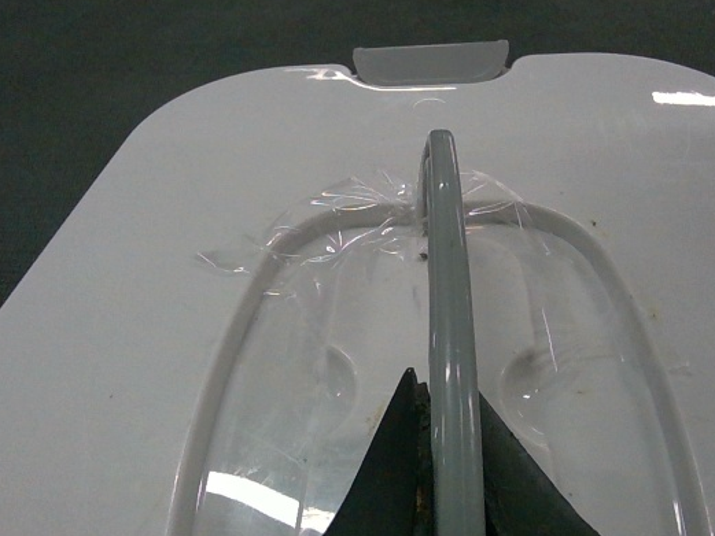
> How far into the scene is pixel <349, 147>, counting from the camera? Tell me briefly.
Looks like 18.8 cm.
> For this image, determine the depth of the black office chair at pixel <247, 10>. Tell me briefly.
I don't see a black office chair.
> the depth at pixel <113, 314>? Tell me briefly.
Roughly 14.7 cm from the viewpoint.
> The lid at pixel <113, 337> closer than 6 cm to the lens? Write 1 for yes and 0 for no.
0
